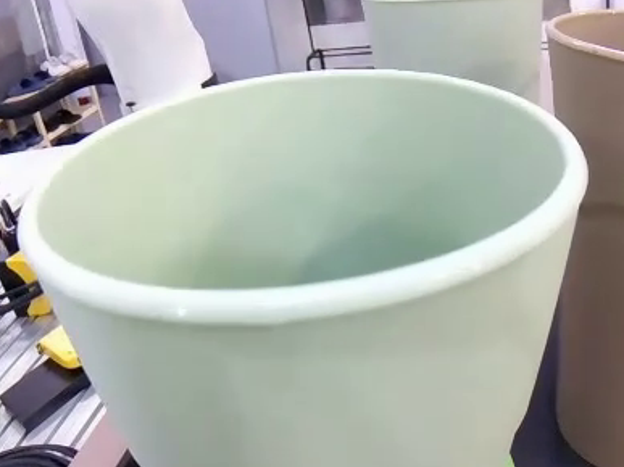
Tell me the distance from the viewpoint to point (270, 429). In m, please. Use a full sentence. The distance from the camera to point (270, 429) is 0.061 m.
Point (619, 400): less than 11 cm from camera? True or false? False.
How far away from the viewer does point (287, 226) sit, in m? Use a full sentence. Looking through the camera, point (287, 226) is about 0.123 m away.
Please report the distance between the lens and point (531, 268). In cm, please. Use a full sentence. The camera sees point (531, 268) at a depth of 6.0 cm.
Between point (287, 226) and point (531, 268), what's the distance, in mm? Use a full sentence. From point (287, 226) to point (531, 268) it is 70 mm.
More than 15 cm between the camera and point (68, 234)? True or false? False.
